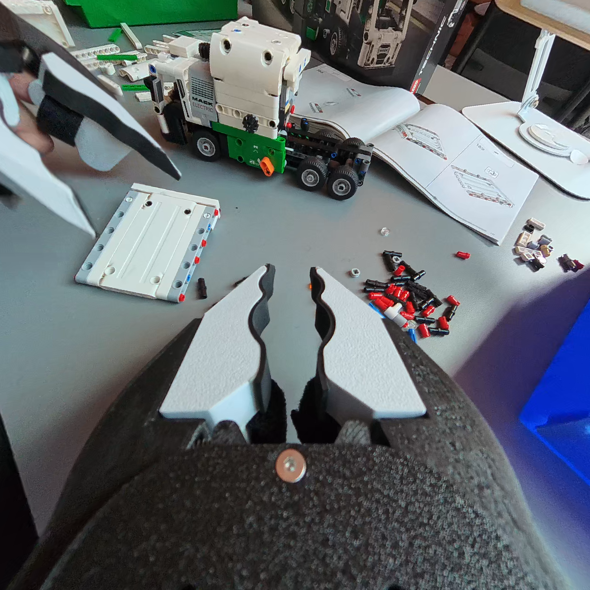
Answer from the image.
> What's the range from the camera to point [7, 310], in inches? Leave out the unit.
6.3
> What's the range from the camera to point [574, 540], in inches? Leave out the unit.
5.3
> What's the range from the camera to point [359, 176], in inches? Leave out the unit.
9.8
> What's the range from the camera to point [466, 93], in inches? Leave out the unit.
17.3
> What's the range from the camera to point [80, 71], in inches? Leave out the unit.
7.1
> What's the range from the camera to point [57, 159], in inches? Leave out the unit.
9.3
